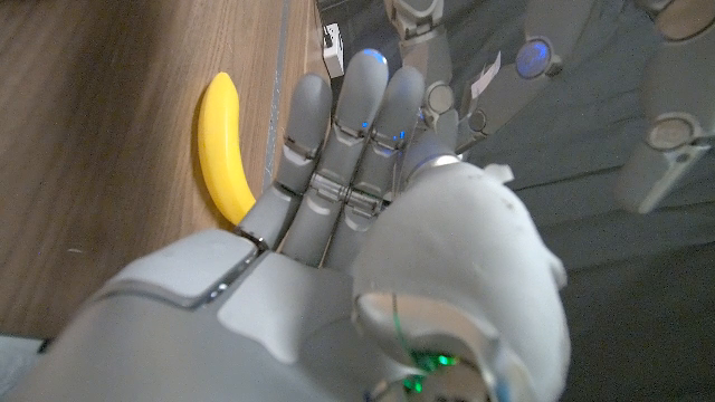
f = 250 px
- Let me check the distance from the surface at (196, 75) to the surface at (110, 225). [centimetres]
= 16.6
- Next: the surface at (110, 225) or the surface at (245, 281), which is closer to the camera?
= surface at (245, 281)
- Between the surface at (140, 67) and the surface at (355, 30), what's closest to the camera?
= surface at (140, 67)
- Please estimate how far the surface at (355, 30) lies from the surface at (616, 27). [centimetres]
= 70.1
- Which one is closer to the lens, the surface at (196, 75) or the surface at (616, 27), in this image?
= surface at (196, 75)
